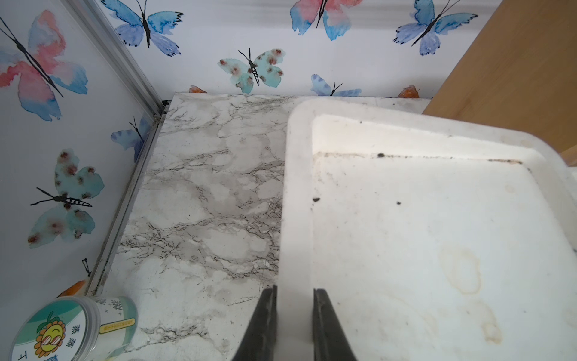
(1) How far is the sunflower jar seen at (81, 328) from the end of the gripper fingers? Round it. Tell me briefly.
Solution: The sunflower jar seen at (81, 328) sits 12in from the gripper's fingertips.
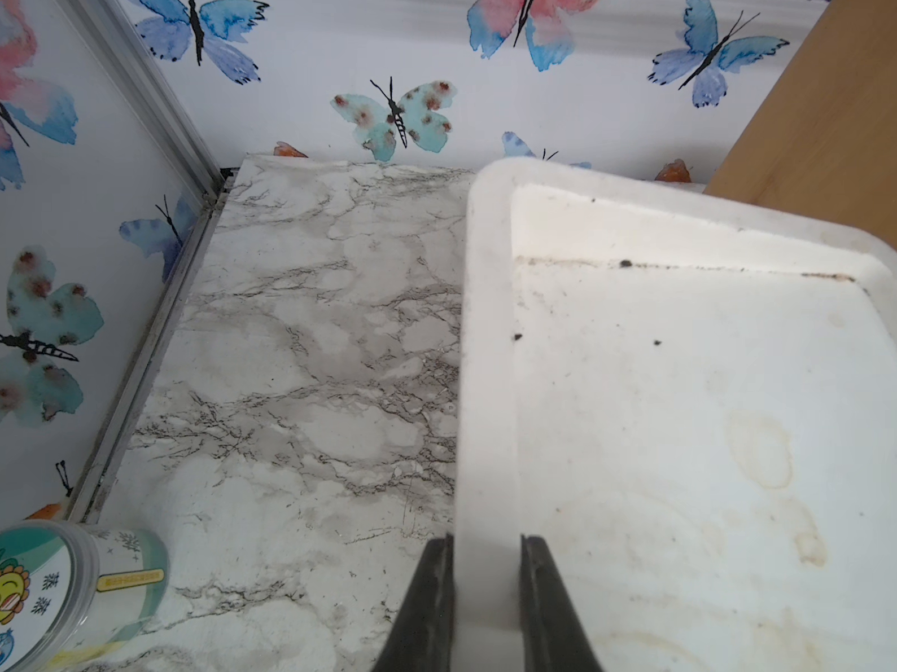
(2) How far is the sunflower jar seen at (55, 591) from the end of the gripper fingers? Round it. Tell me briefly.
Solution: The sunflower jar seen at (55, 591) sits 12in from the gripper's fingertips.
